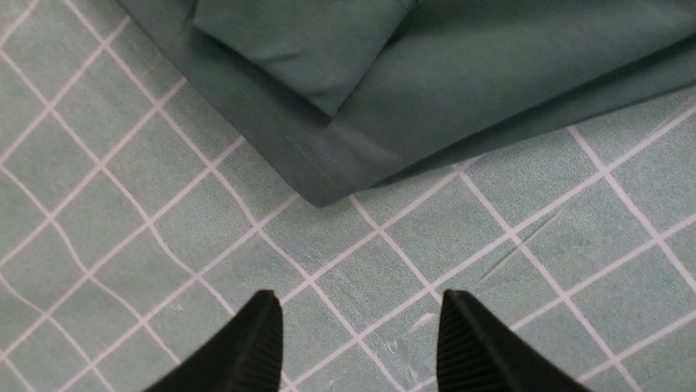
Q1. Not the pixel distance, the real one: how far is point [468, 155] from point [653, 271]?
A1. Roughly 9.8 centimeters.

Q2. Depth of point [399, 24] from the viewer?
A2. 21.4 centimeters.

Q3. Compute the norm of the vector from point [136, 135] to point [463, 329].
A3. roughly 21.2 centimeters

Q4. the depth at point [136, 135]?
A4. Maybe 25.2 centimeters.

Q5. How far does the camera sit from point [30, 57]?
A5. It's roughly 25.3 centimeters from the lens.

Q6. Tell me the distance from the viewpoint to point [653, 271].
A6. Maybe 22.2 centimeters.

Q7. Based on this photo, what's the distance between point [399, 24] and point [30, 57]?
A7. Approximately 19.0 centimeters.

